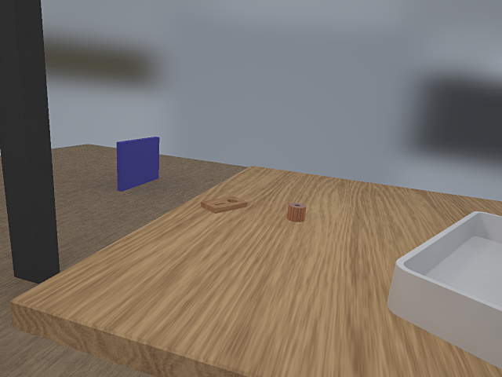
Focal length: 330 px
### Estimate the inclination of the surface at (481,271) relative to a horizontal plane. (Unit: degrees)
0°

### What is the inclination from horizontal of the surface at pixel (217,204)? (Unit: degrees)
3°

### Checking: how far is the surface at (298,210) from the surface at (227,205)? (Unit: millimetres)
116 mm

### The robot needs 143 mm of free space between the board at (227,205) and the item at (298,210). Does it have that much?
no

